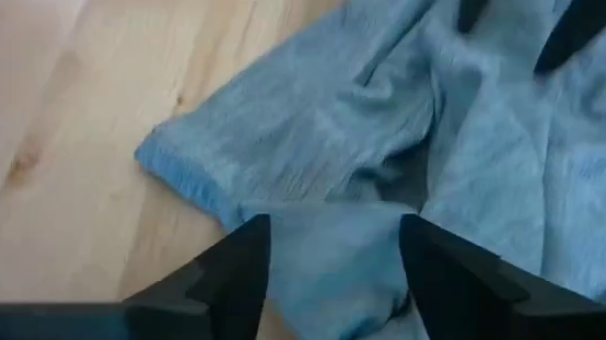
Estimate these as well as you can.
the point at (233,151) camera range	132 mm.
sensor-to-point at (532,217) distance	121 mm.
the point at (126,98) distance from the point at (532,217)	155 mm.
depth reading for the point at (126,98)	137 mm.
